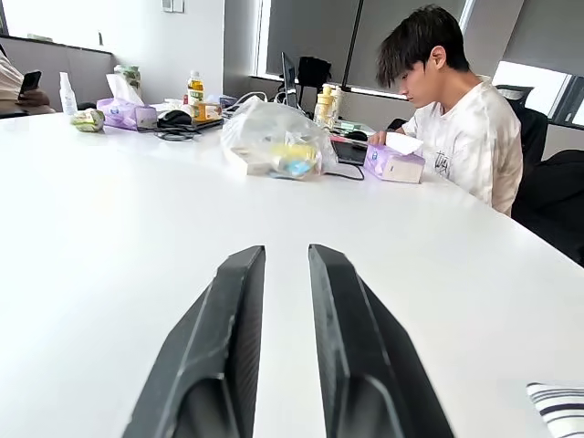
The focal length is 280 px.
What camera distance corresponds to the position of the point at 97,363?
166 millimetres

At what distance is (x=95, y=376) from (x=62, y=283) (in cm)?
9.7

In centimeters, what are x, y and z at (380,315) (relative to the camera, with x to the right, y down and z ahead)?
(2.1, 1.8, 6.4)

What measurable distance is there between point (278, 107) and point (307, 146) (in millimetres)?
103

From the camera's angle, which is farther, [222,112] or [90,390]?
[222,112]

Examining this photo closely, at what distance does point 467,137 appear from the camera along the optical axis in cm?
81.1

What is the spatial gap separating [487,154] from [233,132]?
2.352 feet

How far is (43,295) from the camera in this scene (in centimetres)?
20.3

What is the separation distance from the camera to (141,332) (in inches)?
7.42

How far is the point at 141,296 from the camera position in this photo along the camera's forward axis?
0.22 metres

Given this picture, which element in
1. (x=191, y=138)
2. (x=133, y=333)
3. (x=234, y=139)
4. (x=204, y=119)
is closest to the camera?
(x=133, y=333)

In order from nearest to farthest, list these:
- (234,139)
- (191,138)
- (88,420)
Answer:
(88,420) → (234,139) → (191,138)

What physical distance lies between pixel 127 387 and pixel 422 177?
0.79m

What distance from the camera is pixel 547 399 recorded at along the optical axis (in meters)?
0.19

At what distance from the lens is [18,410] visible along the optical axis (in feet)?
0.45

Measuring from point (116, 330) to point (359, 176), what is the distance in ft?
1.93

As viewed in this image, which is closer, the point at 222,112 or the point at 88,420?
the point at 88,420

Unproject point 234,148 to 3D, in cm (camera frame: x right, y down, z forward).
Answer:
(-11.4, -17.8, 56.5)

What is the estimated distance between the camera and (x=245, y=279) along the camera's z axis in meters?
0.07

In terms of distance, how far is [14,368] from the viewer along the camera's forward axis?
0.15 meters

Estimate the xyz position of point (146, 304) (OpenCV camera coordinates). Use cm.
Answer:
(-10.9, 5.2, 21.0)

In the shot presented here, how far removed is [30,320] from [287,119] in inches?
22.22

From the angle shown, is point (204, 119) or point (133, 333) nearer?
point (133, 333)
